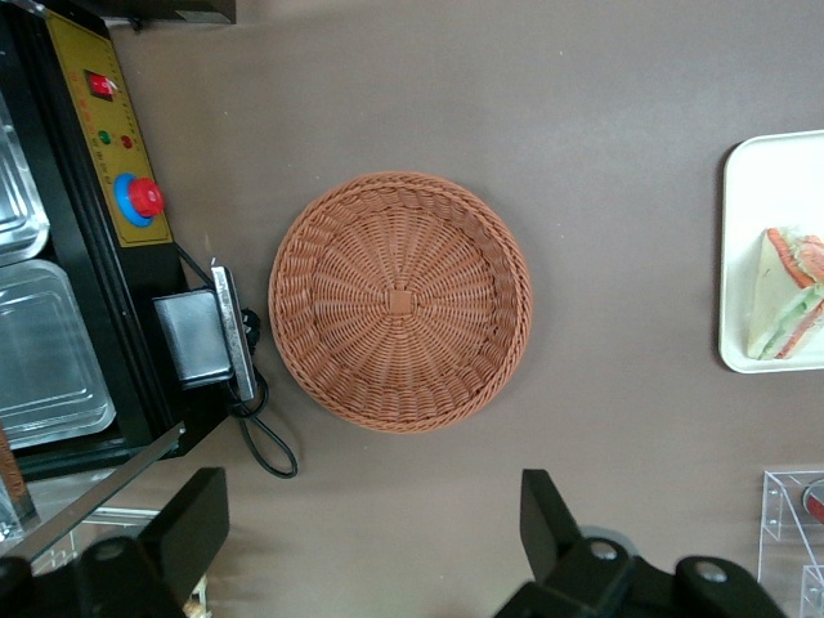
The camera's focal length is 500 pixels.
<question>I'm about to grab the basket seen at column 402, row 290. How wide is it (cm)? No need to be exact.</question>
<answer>29</answer>
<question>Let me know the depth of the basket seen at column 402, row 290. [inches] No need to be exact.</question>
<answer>23</answer>
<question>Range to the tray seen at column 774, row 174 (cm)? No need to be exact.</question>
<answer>54</answer>
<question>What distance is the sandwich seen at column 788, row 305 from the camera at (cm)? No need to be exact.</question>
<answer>49</answer>
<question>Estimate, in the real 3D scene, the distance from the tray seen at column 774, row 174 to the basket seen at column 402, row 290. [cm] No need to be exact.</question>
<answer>43</answer>
